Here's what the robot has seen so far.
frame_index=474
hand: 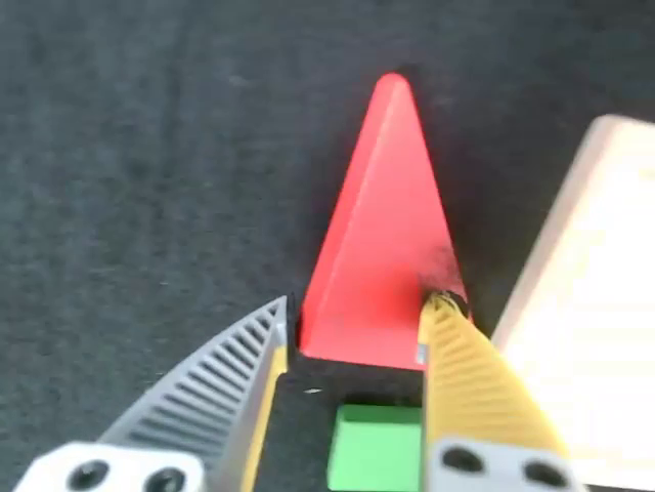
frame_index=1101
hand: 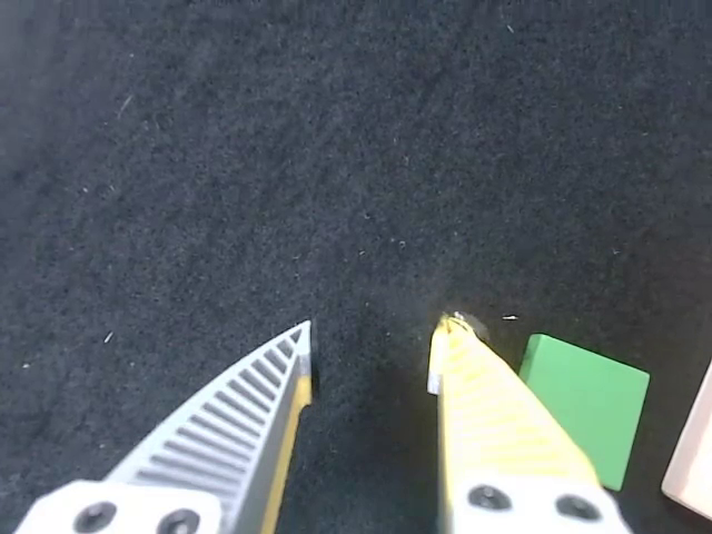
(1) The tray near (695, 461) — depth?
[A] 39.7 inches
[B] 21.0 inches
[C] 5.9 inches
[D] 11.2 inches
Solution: C
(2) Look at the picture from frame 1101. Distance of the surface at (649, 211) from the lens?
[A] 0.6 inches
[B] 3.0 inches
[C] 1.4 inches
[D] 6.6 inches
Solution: D
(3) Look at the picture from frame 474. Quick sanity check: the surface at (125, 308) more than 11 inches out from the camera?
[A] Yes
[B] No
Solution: B
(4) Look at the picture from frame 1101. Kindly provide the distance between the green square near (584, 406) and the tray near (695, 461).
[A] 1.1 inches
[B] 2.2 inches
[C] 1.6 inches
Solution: C
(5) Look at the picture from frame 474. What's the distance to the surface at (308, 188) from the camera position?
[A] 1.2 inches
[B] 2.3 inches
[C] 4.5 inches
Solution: C
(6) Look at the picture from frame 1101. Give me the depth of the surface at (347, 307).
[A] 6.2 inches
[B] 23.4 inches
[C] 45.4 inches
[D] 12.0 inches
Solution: A
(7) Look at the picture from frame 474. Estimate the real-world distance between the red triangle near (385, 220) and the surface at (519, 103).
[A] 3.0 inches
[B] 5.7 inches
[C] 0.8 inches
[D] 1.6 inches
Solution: D
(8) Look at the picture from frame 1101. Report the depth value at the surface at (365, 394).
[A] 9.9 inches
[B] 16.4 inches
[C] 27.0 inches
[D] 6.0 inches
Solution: D
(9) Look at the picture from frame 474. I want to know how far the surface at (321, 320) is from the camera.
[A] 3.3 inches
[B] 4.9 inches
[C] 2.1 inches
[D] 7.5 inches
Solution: B
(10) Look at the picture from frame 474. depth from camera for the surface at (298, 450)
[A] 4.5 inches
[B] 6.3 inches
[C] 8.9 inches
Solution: B
